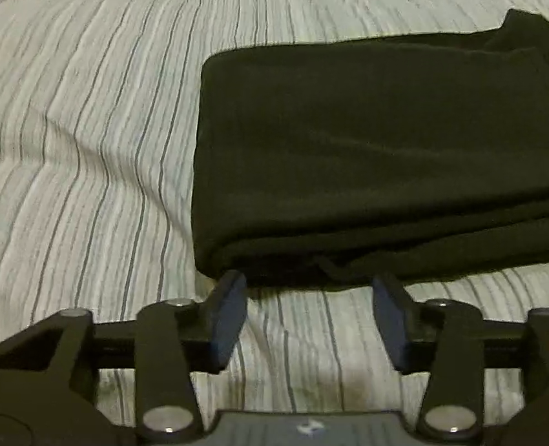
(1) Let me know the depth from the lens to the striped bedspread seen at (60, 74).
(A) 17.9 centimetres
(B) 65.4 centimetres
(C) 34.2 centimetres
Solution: (C) 34.2 centimetres
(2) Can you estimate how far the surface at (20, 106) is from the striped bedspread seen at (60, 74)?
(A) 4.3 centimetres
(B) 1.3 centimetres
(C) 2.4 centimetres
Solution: (A) 4.3 centimetres
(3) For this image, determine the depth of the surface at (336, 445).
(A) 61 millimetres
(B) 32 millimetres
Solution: (A) 61 millimetres
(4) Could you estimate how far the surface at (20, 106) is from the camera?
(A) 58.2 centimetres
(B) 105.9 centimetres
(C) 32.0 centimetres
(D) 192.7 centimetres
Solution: (C) 32.0 centimetres
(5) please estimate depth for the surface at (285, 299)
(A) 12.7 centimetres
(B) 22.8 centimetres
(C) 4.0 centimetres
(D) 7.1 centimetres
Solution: (B) 22.8 centimetres
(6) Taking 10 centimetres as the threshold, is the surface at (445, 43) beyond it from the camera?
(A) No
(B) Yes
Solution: (B) Yes
